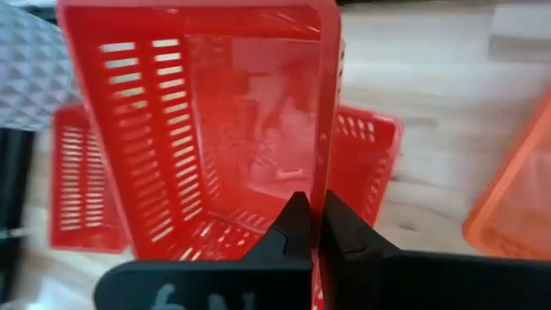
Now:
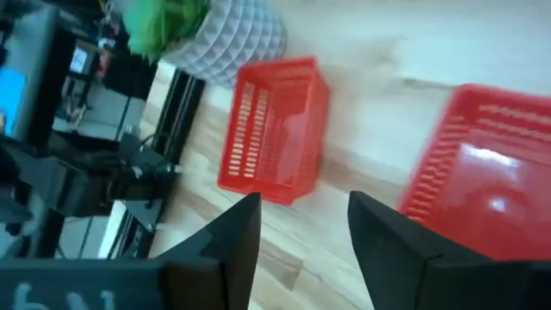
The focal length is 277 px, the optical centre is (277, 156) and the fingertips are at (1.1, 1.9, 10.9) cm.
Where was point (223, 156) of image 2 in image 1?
[52, 211]
